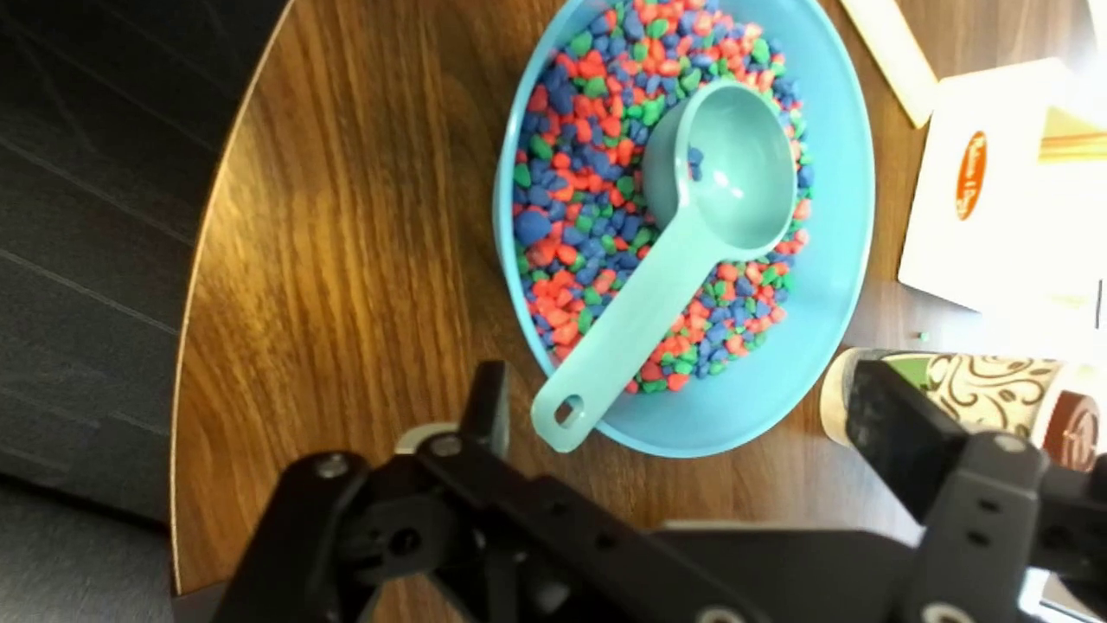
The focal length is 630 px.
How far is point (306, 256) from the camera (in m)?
0.206
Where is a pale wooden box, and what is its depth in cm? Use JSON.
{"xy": [943, 252], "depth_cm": 38.3}
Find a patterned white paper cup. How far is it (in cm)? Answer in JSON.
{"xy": [999, 390], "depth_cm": 29.7}
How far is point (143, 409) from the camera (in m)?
1.073
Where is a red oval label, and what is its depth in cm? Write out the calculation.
Pixel: (971, 176)
Endpoints: (963, 220), (978, 130)
Apparent size = √((978 − 963)² + (220 − 130)²) = 91 px
True size ≈ 5.4 cm
Distance = focal length × true size ÷ apparent size = 630 × 5.4 ÷ 91 = 37.4 cm
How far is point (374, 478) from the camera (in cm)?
11.1
